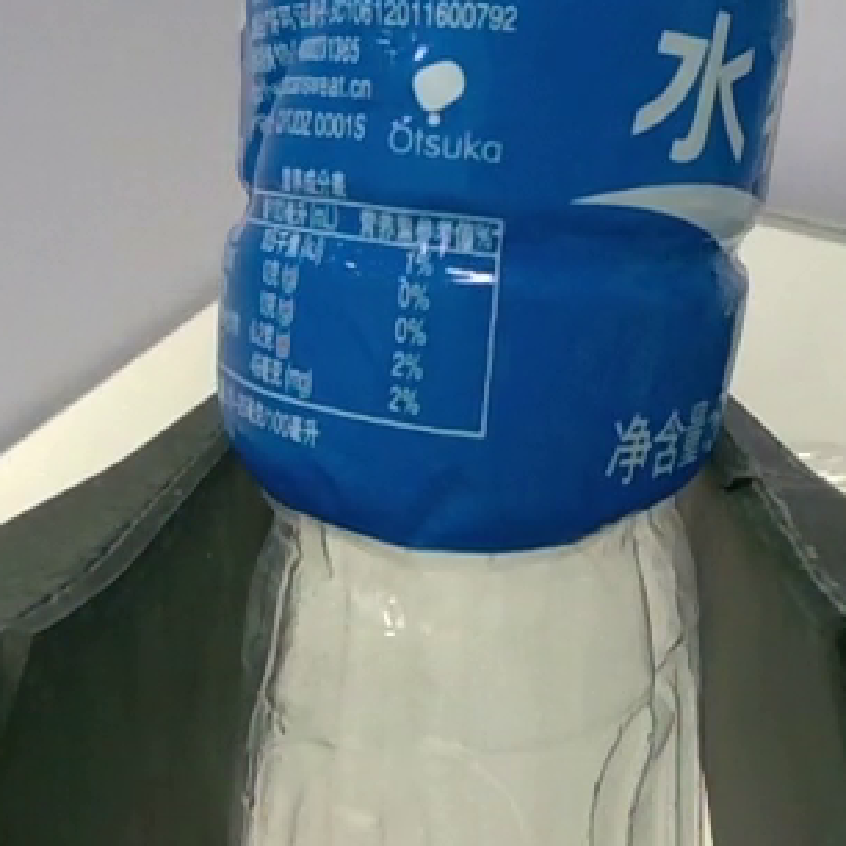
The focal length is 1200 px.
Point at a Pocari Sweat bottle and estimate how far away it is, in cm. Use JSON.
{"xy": [521, 26], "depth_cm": 9.2}
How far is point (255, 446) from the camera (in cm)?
10.5
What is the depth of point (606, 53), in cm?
9.3
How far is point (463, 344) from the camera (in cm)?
9.5
